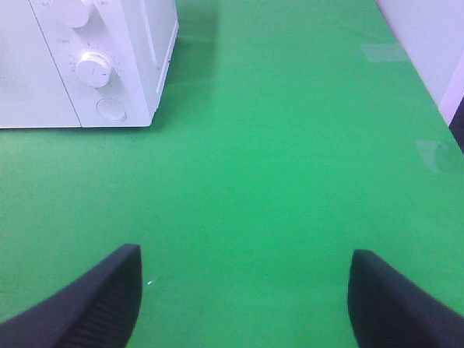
[INFO] the white microwave located at column 86, row 62 up/down offset (gripper frame) (centimetres): 3 up
[INFO] side shift to align with the white microwave located at column 86, row 62 (centimetres): 17 left
[INFO] the round button located at column 110, row 108 forward offset from the fingertips along the gripper's axis (centimetres): 39
[INFO] end effector approach offset of the white microwave located at column 86, row 62 (centimetres): 35
[INFO] the round button located at column 110, row 108 left/right of gripper: left
